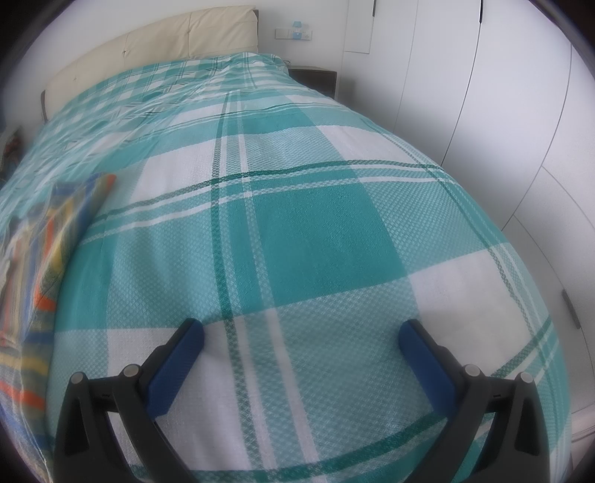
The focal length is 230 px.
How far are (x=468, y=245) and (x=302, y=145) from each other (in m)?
0.15

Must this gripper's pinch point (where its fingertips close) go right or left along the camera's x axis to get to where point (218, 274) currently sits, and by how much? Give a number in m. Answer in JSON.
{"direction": "left", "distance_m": 0.041}

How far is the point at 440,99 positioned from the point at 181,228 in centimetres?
104.9

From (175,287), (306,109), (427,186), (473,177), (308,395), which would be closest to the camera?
(308,395)

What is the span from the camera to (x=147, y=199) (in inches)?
5.42

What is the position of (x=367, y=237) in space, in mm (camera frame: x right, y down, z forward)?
(35, -10, 119)

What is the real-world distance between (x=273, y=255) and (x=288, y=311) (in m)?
0.03

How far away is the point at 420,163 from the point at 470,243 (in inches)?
3.75

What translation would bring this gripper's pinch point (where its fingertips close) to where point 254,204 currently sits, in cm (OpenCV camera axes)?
(-2.9, -6.7, 0.2)

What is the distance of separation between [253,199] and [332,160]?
7.2 cm

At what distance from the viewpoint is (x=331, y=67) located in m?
1.24

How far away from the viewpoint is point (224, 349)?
84 millimetres

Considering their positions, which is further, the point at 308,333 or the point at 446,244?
the point at 446,244

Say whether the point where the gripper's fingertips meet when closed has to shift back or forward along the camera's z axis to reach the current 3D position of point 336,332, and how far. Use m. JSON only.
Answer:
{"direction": "back", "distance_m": 0.040}

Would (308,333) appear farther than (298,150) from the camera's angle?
No

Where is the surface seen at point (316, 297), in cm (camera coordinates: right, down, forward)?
(0.7, 1.8, 9.9)

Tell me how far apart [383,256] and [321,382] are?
68 millimetres

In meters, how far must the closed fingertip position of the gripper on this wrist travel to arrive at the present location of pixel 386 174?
0.12

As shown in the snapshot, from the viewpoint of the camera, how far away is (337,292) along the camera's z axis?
3.95 inches

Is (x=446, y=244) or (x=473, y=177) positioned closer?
(x=446, y=244)

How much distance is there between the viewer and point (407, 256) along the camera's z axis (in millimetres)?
112

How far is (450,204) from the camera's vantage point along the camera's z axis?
144 mm

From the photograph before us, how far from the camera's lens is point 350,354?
84mm

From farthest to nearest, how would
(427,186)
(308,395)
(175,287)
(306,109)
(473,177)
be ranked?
(473,177)
(306,109)
(427,186)
(175,287)
(308,395)

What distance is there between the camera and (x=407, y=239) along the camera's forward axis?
0.12 meters

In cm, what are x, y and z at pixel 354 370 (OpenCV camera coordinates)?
(2.1, 4.4, 8.0)

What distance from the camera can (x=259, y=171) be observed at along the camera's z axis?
0.15m
